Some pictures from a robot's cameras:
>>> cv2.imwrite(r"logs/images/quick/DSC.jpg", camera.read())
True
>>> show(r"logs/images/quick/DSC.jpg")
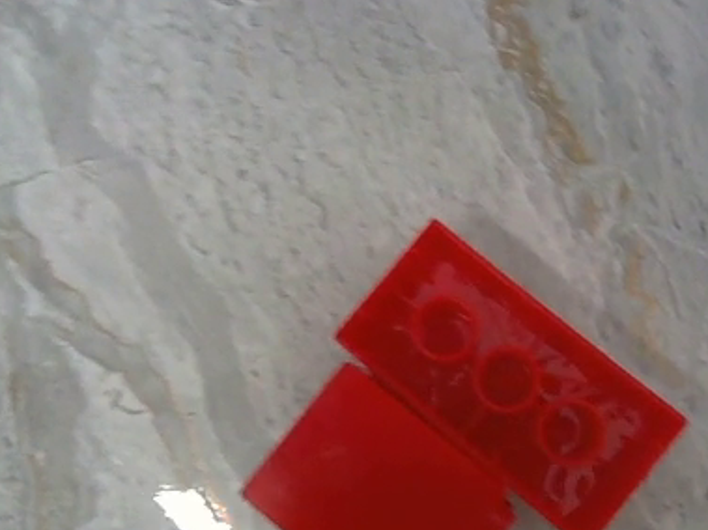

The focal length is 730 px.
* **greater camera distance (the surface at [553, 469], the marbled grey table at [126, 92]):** marbled grey table at [126, 92]
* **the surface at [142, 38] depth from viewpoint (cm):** 19
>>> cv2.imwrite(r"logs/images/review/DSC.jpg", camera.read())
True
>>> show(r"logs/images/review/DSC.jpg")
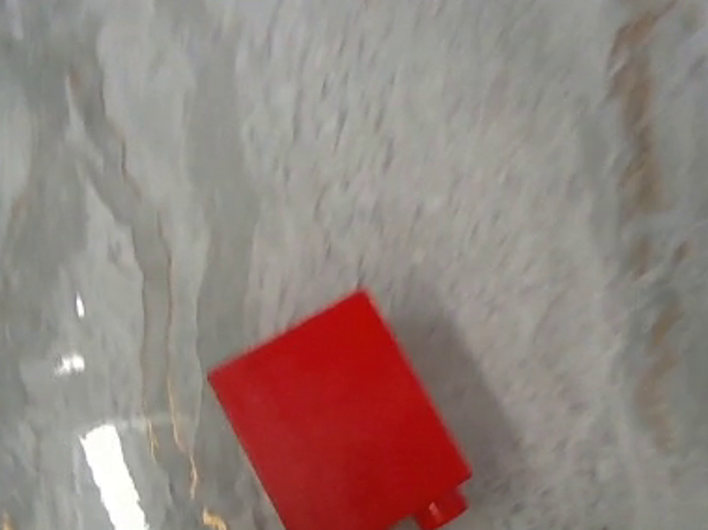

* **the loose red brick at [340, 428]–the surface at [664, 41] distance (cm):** 12
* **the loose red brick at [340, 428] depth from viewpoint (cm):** 12
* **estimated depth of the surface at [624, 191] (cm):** 16
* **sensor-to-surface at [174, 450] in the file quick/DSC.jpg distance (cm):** 17
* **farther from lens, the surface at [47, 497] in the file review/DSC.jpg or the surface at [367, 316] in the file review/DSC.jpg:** surface at [47, 497] in the file review/DSC.jpg
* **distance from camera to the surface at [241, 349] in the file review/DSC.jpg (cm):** 16
